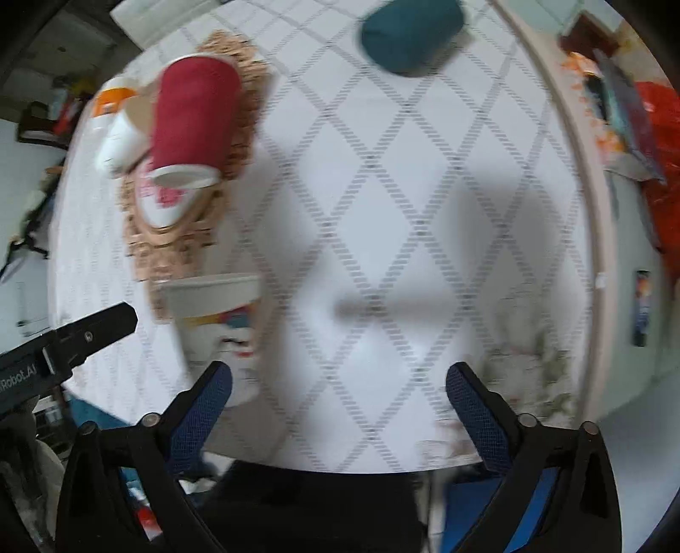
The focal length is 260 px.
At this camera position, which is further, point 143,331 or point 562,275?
point 143,331

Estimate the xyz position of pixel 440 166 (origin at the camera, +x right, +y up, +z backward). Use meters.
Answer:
(0.078, 0.098, -0.180)

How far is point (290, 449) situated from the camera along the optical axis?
20.8 cm

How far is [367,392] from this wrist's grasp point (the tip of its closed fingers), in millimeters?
81

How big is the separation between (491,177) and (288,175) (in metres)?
0.168

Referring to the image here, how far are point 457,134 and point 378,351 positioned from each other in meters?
0.190

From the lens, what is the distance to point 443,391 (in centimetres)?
18.6

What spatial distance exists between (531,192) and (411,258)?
0.129 m

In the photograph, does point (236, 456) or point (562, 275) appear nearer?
point (562, 275)

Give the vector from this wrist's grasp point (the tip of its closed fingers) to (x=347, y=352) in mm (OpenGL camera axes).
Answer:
(4, -11, -66)

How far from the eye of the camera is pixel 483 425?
0.072 meters

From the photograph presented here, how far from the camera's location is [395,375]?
0.625 feet

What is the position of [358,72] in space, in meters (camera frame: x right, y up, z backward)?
(0.016, 0.205, -0.183)

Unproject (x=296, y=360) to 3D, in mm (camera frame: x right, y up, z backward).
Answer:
(-36, -56, -201)

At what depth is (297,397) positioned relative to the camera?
20.3 centimetres

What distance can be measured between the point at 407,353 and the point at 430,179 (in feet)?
0.442

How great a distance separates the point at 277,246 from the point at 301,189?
0.049 meters

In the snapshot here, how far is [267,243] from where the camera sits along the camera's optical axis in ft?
0.656

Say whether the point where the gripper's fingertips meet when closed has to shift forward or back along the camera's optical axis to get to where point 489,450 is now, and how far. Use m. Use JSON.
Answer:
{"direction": "back", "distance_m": 0.064}

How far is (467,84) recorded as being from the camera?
0.171 m

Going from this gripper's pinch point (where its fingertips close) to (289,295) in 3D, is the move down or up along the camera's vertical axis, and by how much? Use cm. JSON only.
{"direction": "up", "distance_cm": 3.3}

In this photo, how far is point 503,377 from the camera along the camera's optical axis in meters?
0.179

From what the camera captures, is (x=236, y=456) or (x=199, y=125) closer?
(x=199, y=125)

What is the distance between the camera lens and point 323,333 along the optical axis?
19.7 cm

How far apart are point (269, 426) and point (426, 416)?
13.8cm
